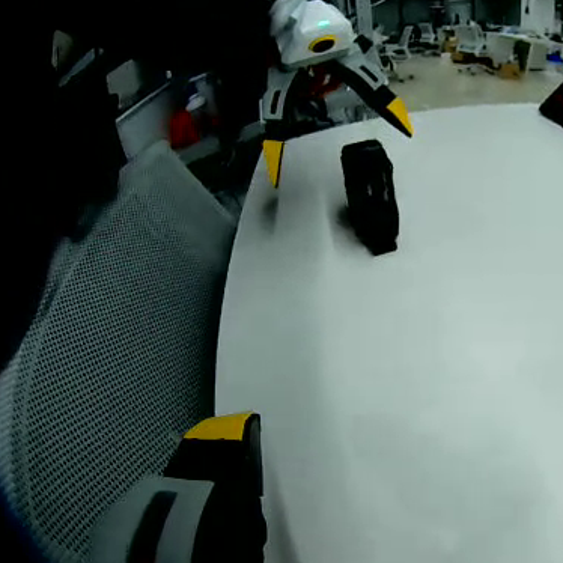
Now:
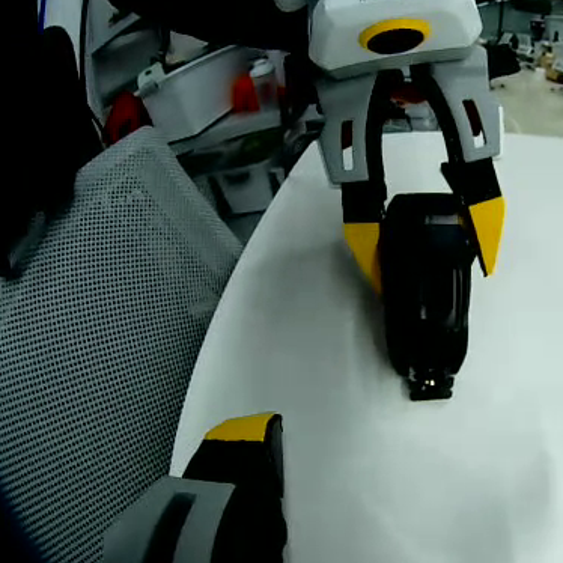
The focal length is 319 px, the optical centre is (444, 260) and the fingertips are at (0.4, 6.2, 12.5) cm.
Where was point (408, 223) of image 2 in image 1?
[353, 154]
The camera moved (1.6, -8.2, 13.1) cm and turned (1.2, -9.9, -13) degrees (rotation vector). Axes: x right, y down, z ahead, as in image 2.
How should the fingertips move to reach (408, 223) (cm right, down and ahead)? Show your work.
In image 1: (353, 154)
Lens distortion: too large to triangulate
Depth by eye ≈ 14.9 cm
Right of the camera = (x - centre x) · depth / focal length = (408 - 444) · 14.9 / 319 = -1.7 cm
Down from the camera = (y - centre y) · depth / focal length = (223 - 260) · 14.9 / 319 = -1.7 cm
From the fingertips = (right, down, depth) - fingertips = (-1.7, -1.7, 14.9) - (0.4, 6.2, 12.5) = (-2.1, -7.9, 2.4) cm
If I closed now, would that point be between the fingertips? no
